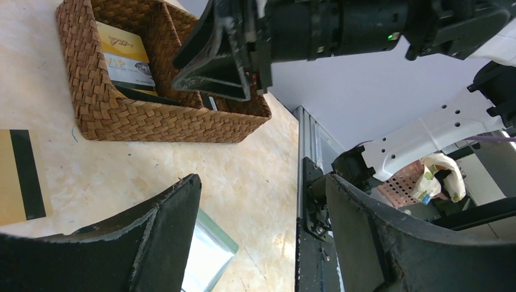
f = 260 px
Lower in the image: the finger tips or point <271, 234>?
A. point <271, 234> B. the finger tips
A
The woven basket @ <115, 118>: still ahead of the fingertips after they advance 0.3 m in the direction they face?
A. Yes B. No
B
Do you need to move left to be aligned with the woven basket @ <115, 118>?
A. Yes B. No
A
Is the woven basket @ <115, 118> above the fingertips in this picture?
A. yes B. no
A
